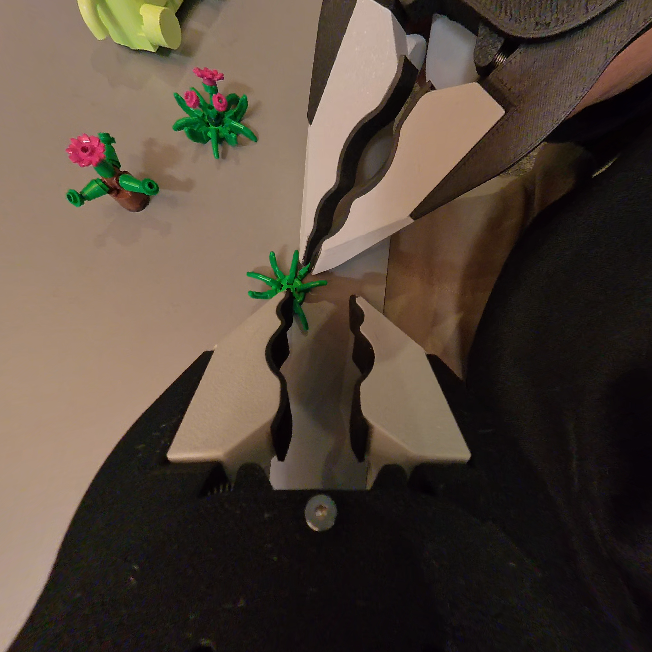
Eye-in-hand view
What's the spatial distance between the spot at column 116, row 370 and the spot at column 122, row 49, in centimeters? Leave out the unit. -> 19.4
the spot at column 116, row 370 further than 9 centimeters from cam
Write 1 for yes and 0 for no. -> 1
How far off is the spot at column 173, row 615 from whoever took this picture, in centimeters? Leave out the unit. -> 3.9
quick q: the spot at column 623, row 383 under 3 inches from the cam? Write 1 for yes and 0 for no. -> 0
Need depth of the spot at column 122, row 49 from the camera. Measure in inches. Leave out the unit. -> 6.6
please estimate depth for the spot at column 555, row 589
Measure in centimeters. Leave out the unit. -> 4.4
